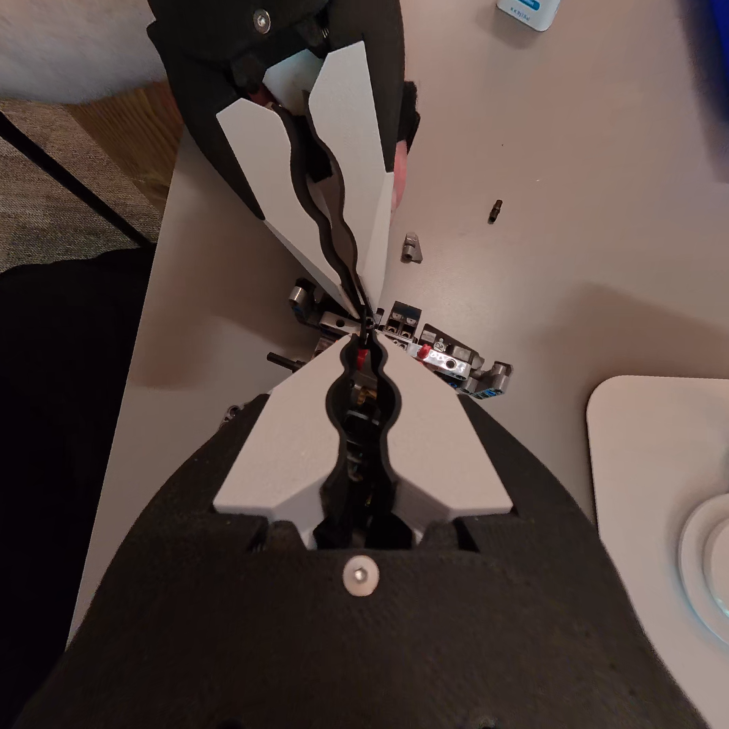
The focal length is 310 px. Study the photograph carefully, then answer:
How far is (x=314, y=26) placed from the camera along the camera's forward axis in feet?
0.351

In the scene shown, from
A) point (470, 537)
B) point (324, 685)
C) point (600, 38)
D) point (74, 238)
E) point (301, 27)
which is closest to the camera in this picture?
point (324, 685)

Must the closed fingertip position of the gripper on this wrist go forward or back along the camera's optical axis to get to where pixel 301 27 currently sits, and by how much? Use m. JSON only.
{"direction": "back", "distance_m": 0.045}

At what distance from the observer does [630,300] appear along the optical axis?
21.7 centimetres

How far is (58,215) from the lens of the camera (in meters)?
1.059

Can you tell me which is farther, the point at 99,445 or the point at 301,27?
the point at 99,445

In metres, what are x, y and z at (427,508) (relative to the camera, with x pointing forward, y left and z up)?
(0.066, -0.014, -0.031)

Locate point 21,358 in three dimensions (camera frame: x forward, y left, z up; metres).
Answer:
(0.270, 0.303, 0.006)

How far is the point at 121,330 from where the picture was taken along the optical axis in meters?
0.317

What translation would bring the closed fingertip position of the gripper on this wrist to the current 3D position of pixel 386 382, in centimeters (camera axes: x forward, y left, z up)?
(-5.1, -0.7, -2.1)

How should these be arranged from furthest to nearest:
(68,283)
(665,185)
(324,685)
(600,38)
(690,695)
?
1. (68,283)
2. (600,38)
3. (665,185)
4. (690,695)
5. (324,685)

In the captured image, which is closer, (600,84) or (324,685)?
(324,685)

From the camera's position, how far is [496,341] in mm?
210

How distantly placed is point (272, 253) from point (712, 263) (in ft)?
1.053

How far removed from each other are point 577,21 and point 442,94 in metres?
0.147

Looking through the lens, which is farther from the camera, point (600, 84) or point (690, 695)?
point (600, 84)

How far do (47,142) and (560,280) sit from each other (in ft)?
5.720

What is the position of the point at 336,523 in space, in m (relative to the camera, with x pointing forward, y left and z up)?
(0.175, 0.016, -0.091)

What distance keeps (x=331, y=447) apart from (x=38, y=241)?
59.91 inches

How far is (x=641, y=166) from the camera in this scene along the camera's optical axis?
0.239 meters

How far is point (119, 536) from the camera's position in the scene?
18.1 centimetres

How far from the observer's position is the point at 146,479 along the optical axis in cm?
18.8

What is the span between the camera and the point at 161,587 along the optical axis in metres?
0.051

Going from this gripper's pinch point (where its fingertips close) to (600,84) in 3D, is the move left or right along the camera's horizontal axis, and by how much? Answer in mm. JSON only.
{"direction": "right", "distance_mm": 196}

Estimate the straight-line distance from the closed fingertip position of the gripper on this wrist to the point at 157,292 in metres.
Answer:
0.159

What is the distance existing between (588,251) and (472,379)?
14.6cm

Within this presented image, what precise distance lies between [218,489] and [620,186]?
0.328 m
